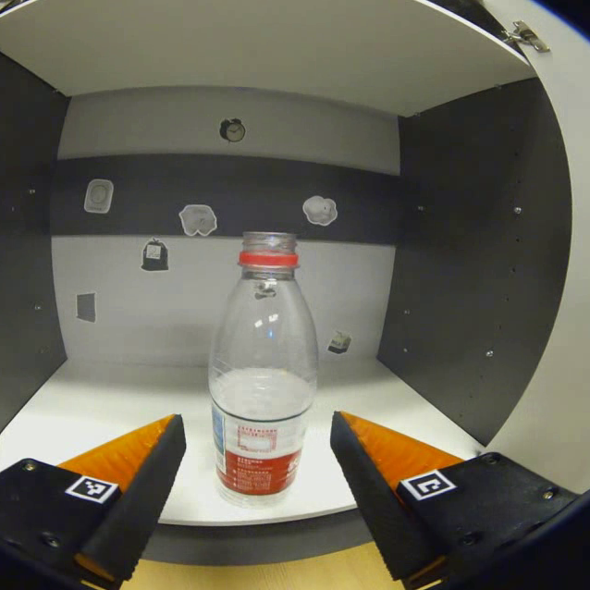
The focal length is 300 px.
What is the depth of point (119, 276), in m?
0.349
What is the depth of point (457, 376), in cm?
25.0
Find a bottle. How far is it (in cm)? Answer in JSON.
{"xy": [263, 365], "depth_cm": 13.3}
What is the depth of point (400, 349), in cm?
36.4
